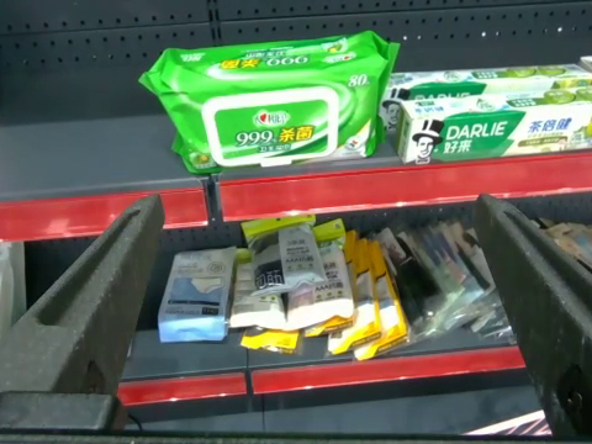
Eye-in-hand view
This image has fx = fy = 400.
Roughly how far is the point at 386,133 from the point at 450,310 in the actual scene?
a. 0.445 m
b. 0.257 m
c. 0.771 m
a.
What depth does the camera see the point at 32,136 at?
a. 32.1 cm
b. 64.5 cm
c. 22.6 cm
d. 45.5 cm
d.
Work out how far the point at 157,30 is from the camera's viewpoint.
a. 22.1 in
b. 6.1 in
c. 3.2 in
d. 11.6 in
a.
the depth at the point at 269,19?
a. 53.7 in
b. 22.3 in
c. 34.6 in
b.
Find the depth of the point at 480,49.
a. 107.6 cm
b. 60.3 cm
b.
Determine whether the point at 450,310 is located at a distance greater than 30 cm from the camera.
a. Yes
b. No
a.
